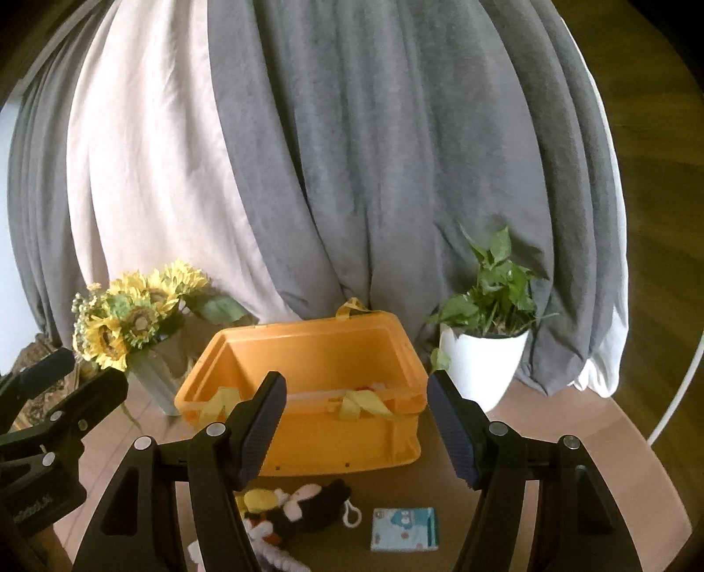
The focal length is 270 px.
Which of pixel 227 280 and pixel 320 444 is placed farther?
pixel 227 280

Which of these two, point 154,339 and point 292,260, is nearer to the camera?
point 154,339

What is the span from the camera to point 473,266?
17.98 inches

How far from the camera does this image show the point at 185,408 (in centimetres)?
24.5

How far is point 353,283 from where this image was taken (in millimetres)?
494

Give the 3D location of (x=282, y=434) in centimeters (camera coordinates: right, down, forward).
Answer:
(-8.5, 15.3, 28.3)

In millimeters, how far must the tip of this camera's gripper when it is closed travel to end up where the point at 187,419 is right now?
249

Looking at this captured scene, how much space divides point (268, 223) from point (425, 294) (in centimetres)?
29.2

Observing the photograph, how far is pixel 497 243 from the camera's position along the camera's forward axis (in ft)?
1.16

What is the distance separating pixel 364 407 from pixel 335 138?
378 mm

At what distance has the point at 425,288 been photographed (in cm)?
45.1

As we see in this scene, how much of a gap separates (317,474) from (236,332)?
0.25 m

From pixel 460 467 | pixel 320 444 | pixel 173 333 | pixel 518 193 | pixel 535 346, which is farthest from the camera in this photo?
pixel 535 346

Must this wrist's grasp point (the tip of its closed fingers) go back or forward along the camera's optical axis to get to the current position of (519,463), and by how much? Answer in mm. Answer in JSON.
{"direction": "back", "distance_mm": 73}

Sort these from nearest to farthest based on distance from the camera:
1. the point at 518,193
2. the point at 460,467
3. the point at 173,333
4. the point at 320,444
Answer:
the point at 460,467
the point at 320,444
the point at 518,193
the point at 173,333

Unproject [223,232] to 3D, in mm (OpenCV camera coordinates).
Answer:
(-242, -128, 444)

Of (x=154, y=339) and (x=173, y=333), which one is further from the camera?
(x=173, y=333)

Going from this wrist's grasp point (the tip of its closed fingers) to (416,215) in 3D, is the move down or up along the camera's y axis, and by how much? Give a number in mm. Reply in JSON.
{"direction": "up", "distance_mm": 166}

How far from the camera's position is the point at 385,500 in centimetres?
26.9

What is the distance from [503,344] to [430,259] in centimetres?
18.5

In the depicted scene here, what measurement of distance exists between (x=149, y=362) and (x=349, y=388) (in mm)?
348

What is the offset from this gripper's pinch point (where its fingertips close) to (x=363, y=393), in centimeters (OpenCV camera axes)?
(0.6, 4.9, 11.9)

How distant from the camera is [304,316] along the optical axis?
57.9 cm

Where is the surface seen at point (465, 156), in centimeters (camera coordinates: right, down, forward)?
(17.3, -23.2, 36.0)

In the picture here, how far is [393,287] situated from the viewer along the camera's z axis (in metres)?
0.45

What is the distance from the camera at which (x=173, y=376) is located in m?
0.37

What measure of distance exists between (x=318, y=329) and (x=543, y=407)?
1.353ft
